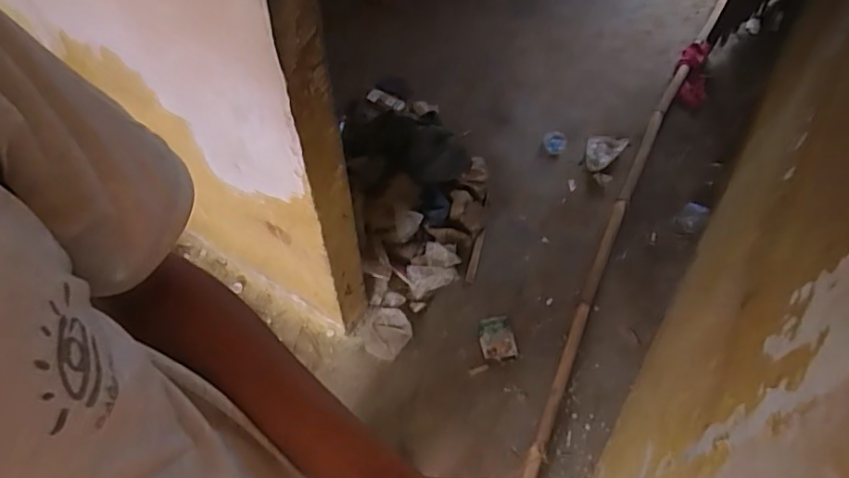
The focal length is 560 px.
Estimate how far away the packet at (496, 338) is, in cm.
158.3
